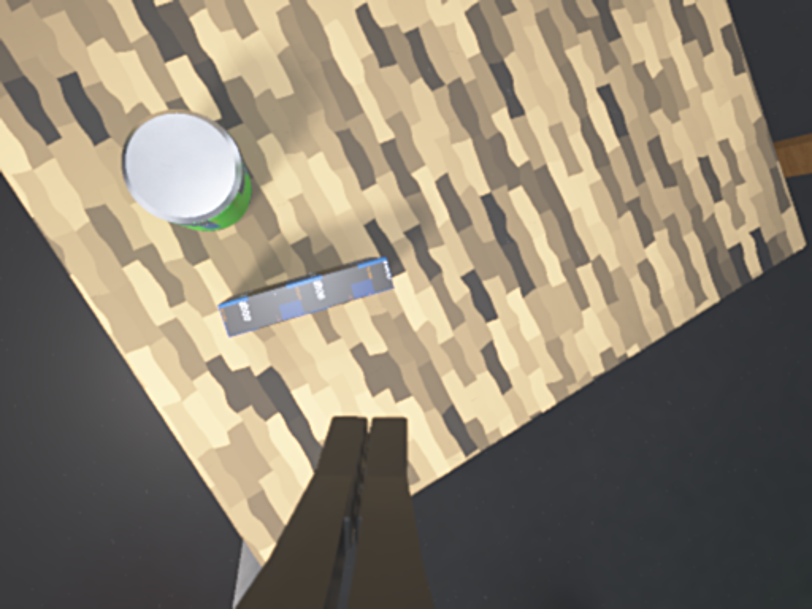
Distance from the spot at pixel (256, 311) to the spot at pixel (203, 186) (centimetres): 9
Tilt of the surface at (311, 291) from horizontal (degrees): 0
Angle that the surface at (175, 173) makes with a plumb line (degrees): 90
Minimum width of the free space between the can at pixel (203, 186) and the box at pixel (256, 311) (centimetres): 6
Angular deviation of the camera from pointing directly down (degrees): 15
